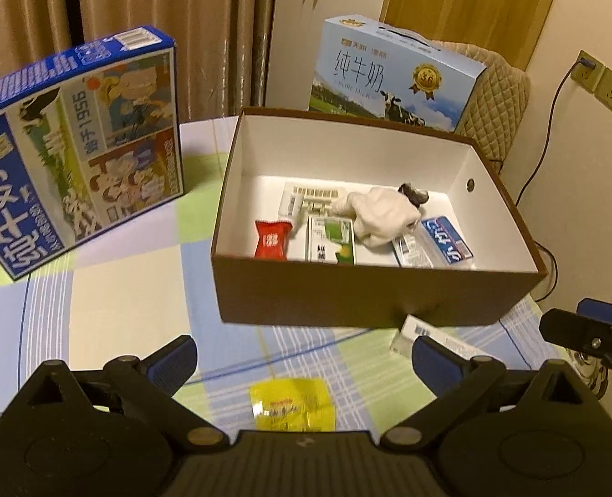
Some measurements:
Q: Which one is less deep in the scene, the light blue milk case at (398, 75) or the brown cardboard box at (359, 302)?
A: the brown cardboard box
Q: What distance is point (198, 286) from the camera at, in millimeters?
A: approximately 370 millimeters
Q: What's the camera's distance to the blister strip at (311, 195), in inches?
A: approximately 17.3 inches
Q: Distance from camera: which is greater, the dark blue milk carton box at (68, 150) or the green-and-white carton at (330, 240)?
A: the green-and-white carton
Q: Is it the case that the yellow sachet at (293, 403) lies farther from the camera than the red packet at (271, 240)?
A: no
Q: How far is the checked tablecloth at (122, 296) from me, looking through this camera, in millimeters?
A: approximately 345 millimeters
